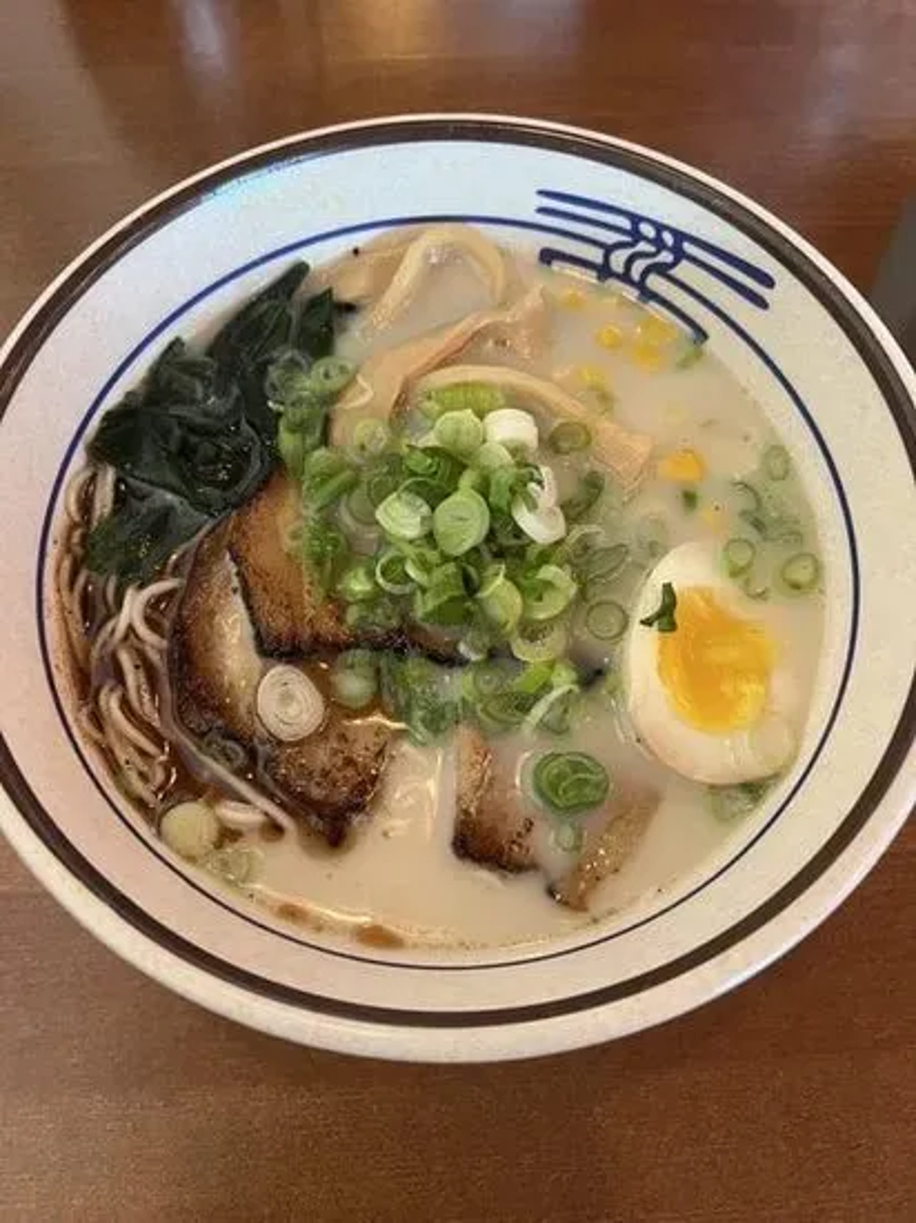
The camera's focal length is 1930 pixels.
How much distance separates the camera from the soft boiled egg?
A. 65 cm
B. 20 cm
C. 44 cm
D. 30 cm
C
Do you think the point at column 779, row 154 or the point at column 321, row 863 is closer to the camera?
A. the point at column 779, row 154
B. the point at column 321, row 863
B
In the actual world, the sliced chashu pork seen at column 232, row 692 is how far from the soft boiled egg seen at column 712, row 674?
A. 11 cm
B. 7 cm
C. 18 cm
A
